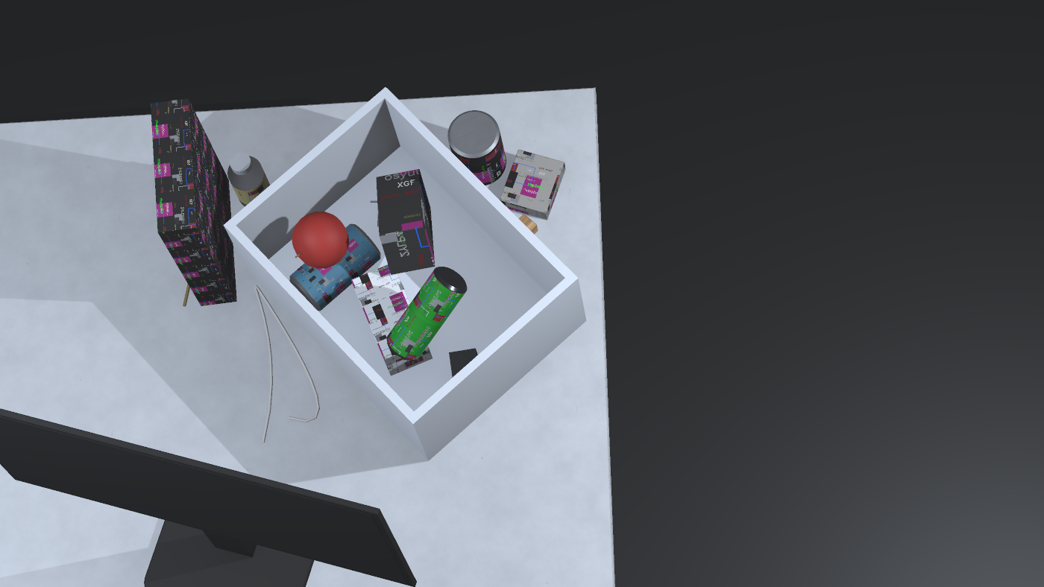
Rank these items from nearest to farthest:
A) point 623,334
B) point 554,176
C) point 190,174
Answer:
point 190,174 < point 554,176 < point 623,334

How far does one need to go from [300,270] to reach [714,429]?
905mm

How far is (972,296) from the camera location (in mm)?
4336

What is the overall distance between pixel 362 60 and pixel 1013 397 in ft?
4.166

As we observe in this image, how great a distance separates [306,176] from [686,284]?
0.940m

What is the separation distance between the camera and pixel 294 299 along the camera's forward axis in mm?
3569

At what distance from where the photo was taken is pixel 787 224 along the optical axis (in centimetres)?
441.0

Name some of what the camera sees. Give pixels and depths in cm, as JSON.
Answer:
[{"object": "box", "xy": [532, 184], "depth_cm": 374.9}]

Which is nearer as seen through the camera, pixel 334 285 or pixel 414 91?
pixel 334 285

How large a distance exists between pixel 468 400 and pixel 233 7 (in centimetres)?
132.9

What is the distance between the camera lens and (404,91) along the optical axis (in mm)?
4561

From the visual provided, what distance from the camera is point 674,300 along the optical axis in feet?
14.370

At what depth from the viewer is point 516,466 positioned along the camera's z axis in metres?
3.632

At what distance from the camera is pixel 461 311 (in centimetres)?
371.6

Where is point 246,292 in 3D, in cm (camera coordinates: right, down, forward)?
(-39.6, -0.2, 375.9)

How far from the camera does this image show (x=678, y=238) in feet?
14.496

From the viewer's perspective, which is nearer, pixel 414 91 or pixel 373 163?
pixel 373 163

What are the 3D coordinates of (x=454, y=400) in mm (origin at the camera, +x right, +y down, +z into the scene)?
(-91, 145, 3538)
